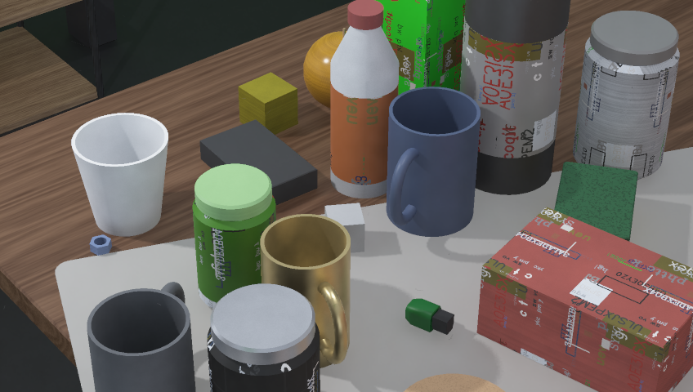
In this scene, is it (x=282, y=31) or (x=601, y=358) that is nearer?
(x=601, y=358)

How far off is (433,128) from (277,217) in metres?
0.157

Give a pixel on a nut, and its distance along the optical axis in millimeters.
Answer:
(100, 245), 1199 millimeters

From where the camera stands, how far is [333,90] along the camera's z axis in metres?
1.227

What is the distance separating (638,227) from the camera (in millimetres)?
1238

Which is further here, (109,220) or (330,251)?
(109,220)

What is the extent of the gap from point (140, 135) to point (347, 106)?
0.598 feet

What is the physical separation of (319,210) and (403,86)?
147 millimetres

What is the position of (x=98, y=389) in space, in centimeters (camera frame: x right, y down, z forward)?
(-17.8, 13.9, 102.8)

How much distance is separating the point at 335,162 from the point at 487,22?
190mm

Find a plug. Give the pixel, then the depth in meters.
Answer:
[429,316], 1.115 meters

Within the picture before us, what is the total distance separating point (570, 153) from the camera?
1334 millimetres

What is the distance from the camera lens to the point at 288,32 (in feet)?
4.967

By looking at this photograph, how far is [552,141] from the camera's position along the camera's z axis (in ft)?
4.158

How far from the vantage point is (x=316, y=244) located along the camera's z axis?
1.099m

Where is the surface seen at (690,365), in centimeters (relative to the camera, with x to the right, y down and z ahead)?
(26.2, 12.9, 109.0)

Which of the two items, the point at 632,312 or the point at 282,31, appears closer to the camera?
the point at 632,312

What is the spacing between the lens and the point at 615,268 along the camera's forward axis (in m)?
1.082

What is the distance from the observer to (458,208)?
47.88 inches
